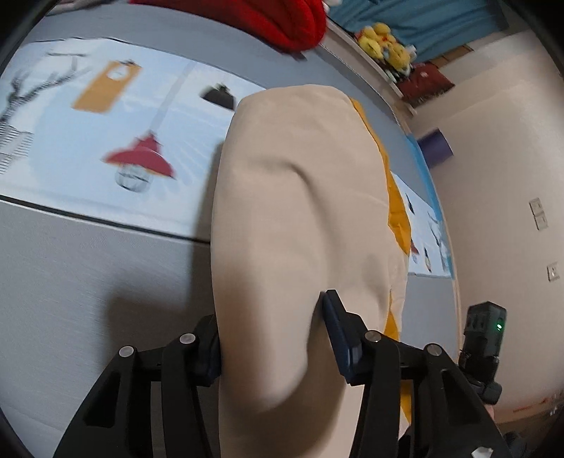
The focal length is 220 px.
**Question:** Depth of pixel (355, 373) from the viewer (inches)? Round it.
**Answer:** The depth is 3 inches.

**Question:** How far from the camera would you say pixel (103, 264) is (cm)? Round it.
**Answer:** 13 centimetres, roughly.

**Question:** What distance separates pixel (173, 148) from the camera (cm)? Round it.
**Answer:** The camera is 20 centimetres from pixel (173, 148).

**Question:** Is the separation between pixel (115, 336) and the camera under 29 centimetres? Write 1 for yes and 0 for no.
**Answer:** 1

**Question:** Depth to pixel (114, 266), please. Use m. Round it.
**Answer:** Maybe 0.14 metres.

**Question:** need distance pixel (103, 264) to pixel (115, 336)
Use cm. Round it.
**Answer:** The distance is about 6 centimetres.

